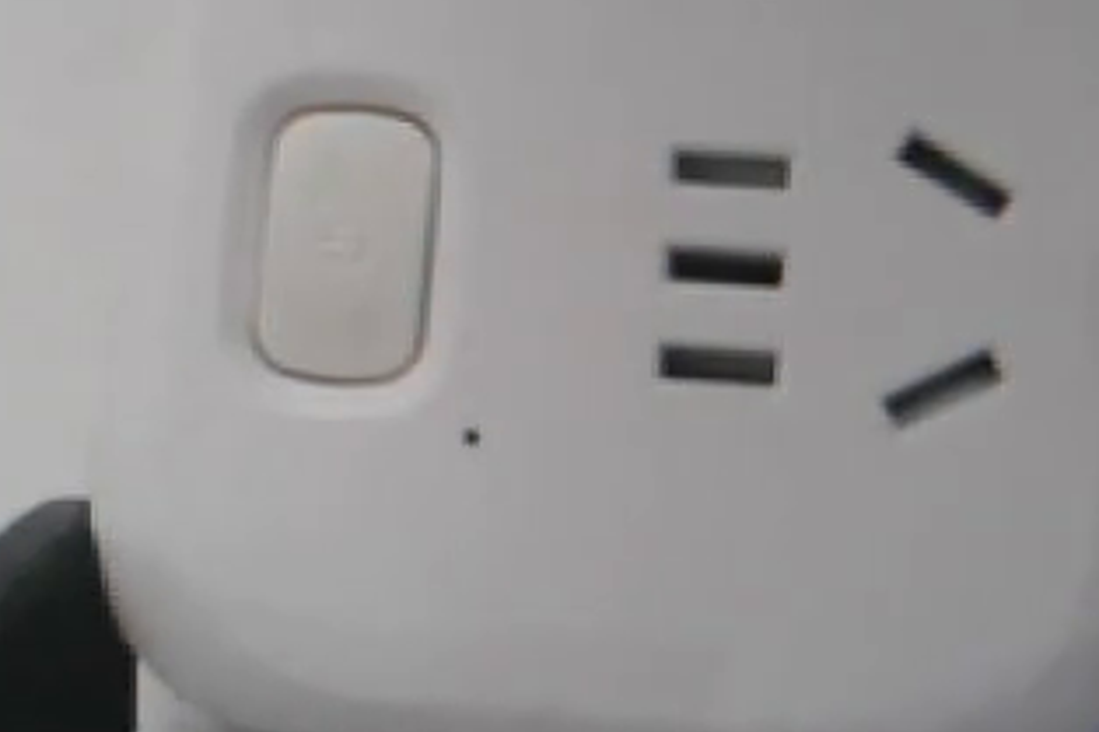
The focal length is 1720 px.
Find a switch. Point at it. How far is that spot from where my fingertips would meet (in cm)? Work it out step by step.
Where the fingertips would meet: pixel (640, 689), depth ≈ 12.0 cm
Switch: pixel (355, 169), depth ≈ 11.3 cm
Forward = object depth - fingertip depth = 11.3 - 12.0 = -0.7 cm
Right of the fingertips ≈ -1.9 cm
Down from the fingertips ≈ -3.6 cm
Total distance = √(forward² + right² + down²) = √((-0.7)² + (-1.9)² + (-3.6)²) = 4.1 cm
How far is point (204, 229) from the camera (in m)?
0.114
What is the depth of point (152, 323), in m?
0.113
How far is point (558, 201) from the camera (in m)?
0.112
